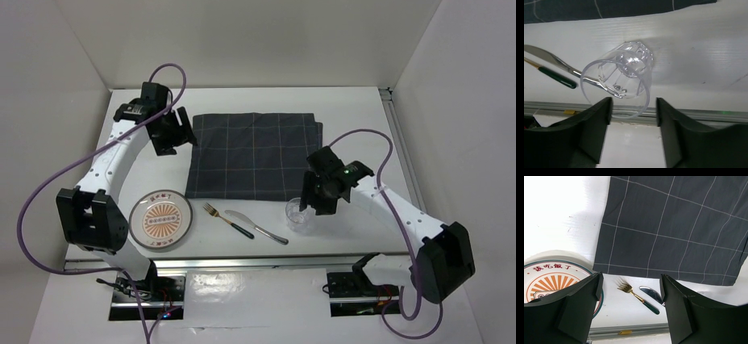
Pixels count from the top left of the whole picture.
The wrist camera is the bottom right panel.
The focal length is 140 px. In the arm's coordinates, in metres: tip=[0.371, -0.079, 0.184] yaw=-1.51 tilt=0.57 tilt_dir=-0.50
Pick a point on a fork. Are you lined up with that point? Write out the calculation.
Fork: at (638, 297)
Going straight down, the gripper lands at: (609, 239)
Gap right in the image ≈ 0.072 m
Gap up in the image ≈ -0.175 m
Image right, in the arm's axes = (cos(yaw), sin(yaw)) = (cos(-1.51), sin(-1.51)) = (0.061, -0.998)
Image up, in the arm's axes = (-sin(yaw), cos(yaw)) = (0.998, 0.061)
Move = gap right * image right + gap up * image up = 0.072 * (0.061, -0.998) + (-0.175) * (0.998, 0.061) = (-0.170, -0.083) m
New position = tip + move = (0.371, -0.079) + (-0.170, -0.083) = (0.201, -0.162) m
Distance to move = sqrt((-0.170)^2 + (-0.083)^2) = 0.189 m
Lined up (within 0.02 m)? 0.189 >= 0.02, so no
